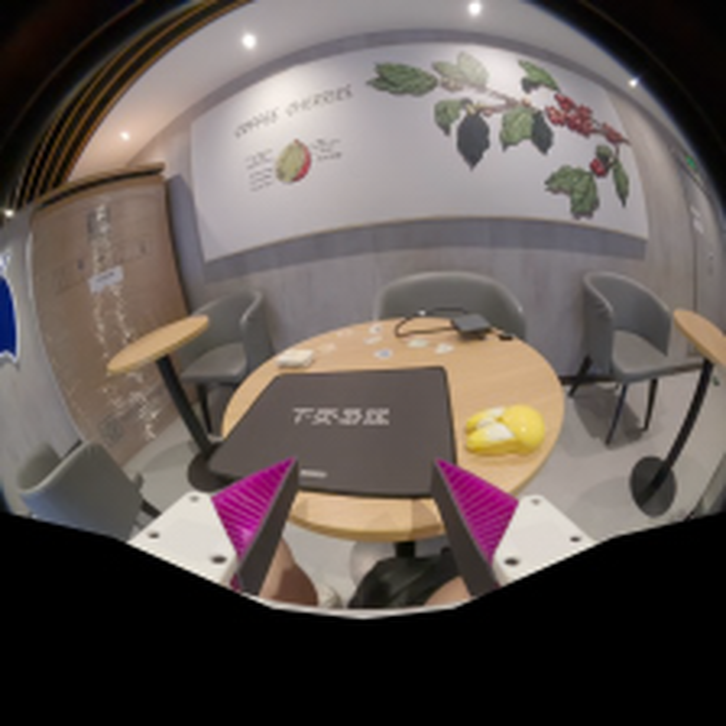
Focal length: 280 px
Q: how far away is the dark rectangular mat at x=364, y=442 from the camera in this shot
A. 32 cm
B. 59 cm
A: A
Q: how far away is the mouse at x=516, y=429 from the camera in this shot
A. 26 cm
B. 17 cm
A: A
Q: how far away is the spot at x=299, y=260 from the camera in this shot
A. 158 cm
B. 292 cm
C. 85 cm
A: A
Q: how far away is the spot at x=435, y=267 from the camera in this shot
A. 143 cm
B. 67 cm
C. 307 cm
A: A
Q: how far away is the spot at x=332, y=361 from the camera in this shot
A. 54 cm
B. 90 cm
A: A
